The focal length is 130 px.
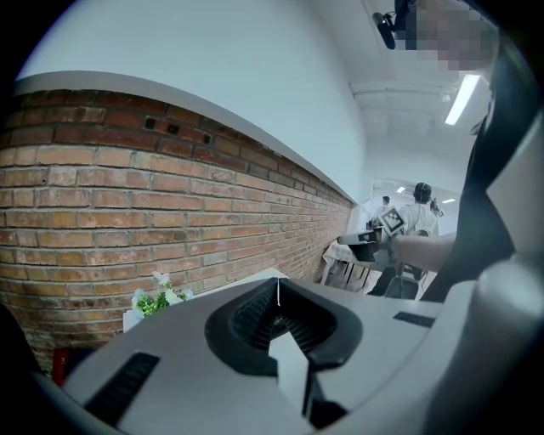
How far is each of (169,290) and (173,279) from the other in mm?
165

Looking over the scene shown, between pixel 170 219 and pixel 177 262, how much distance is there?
0.163m

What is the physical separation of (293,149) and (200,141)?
376 mm

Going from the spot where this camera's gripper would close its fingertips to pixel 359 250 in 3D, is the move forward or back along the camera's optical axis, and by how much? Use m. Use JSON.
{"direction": "forward", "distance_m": 0.224}

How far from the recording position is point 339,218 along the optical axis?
1.910 metres

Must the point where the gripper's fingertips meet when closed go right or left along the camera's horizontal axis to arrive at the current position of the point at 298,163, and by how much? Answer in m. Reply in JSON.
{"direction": "right", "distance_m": 0.138}

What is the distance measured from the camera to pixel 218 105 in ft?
0.870

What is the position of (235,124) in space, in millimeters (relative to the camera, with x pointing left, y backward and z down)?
(126, -369, -312)

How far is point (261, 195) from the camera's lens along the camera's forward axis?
63.9 centimetres

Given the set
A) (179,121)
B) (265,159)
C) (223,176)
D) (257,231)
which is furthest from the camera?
(257,231)

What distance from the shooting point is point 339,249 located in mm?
1517

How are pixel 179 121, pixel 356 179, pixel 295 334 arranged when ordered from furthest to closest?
pixel 356 179 > pixel 179 121 > pixel 295 334

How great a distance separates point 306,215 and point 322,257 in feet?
3.190

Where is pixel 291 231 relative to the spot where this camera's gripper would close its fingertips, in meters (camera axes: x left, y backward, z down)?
(-0.119, -0.806, 0.051)

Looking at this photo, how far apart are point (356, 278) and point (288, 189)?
236.6 centimetres

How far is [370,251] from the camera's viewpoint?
1.024 ft

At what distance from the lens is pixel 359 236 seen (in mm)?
315

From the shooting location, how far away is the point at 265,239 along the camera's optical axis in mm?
731

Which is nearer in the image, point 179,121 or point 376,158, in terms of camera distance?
point 179,121

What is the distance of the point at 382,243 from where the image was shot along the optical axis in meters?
0.273

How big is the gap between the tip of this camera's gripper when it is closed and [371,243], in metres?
0.324

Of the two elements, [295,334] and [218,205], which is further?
[218,205]

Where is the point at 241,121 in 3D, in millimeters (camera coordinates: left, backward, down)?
(99, -343, -302)

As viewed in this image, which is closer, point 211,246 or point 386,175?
point 211,246

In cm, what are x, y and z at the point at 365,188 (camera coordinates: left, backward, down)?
(-198.8, -242.1, -63.0)

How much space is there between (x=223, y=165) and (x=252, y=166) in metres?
0.142

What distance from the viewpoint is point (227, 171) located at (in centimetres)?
47.9
